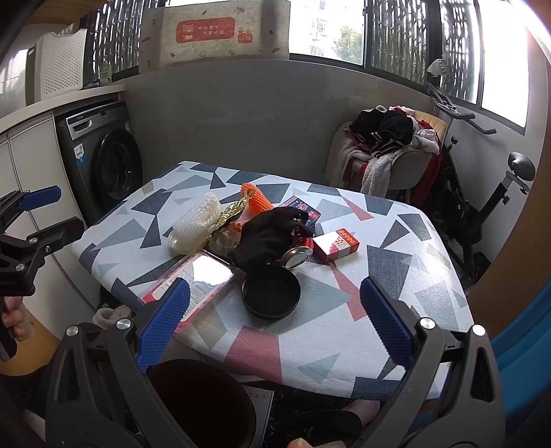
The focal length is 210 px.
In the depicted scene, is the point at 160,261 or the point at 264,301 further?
the point at 160,261

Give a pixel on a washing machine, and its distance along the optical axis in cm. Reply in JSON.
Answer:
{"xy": [104, 158], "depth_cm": 77.9}

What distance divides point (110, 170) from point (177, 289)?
1.24 m

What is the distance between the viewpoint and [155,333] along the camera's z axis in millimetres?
73

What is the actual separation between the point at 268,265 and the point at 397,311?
11.60 inches

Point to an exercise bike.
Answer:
(496, 193)

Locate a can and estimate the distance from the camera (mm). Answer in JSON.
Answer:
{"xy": [297, 256], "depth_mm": 367}

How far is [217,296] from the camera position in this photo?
13.32 inches

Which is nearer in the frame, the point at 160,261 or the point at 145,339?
the point at 145,339

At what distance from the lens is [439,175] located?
108.5cm

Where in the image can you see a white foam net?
(202, 222)

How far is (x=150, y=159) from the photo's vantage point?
1.24 m

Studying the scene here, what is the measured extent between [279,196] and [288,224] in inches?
10.40

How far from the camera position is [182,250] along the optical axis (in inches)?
15.88

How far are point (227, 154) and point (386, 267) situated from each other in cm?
123.0

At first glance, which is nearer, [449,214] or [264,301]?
[264,301]

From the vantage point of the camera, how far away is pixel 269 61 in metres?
1.02

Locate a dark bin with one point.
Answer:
(199, 402)

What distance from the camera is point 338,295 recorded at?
34.7 centimetres

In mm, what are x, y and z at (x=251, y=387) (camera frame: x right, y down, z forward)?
(-77, 535, 526)

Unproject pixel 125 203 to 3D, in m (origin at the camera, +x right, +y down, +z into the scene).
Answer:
(-0.491, -0.060, 0.568)

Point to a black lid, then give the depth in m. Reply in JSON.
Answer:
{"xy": [271, 294], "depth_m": 0.340}

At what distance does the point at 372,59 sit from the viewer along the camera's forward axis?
1137 millimetres
